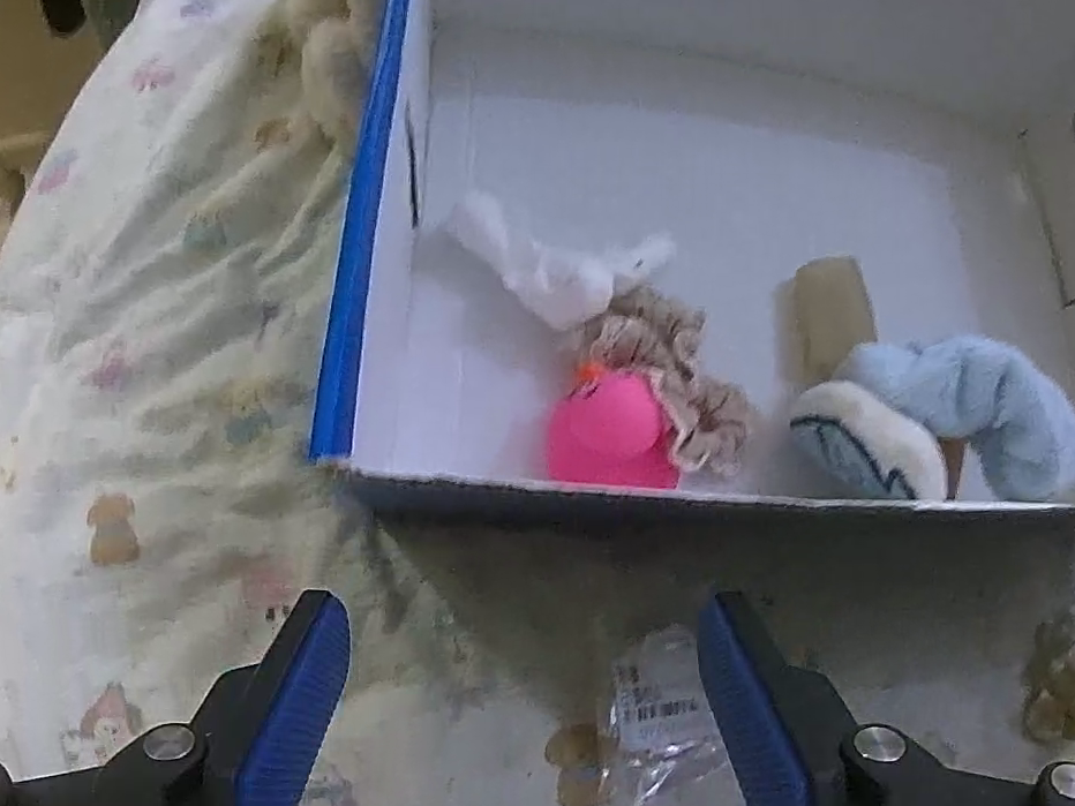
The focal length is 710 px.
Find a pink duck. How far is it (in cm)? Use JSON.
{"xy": [604, 431], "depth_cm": 21.6}
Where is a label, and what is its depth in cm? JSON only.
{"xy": [658, 716], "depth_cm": 19.6}
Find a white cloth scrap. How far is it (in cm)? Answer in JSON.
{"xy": [542, 266], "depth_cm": 23.9}
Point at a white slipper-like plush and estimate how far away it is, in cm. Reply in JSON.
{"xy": [864, 444], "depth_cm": 21.5}
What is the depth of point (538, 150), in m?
0.280
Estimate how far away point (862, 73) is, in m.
0.295
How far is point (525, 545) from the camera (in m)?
0.232
